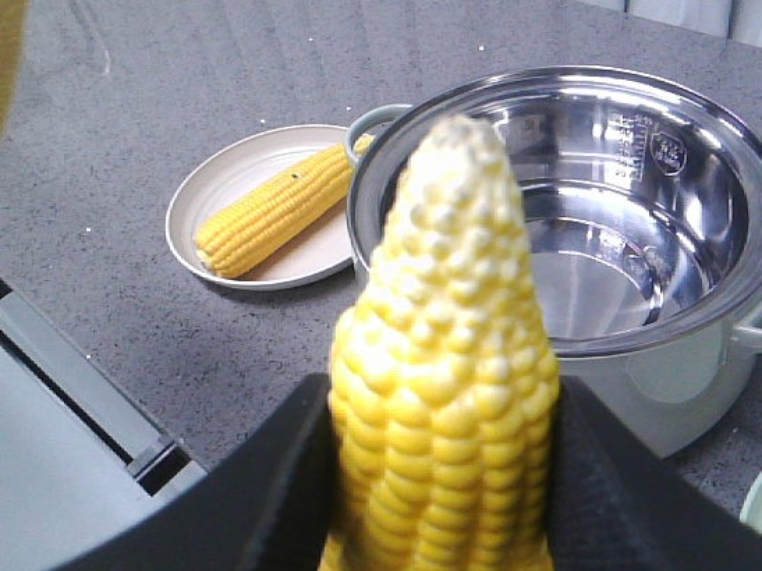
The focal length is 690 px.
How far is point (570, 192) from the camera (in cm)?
49.3
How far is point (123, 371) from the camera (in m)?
0.491
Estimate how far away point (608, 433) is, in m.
0.096
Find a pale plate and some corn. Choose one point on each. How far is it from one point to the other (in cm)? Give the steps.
Pale plate: pixel (321, 251), depth ~ 54.4 cm
Corn: pixel (443, 366), depth ~ 9.7 cm
Offset across the image ~ 9.9 cm
Depth offset = 54.4 - 9.7 = 44.7 cm
Distance = sqrt(offset across the image**2 + depth offset**2) = sqrt(9.9**2 + 44.7**2) = 45.8 cm
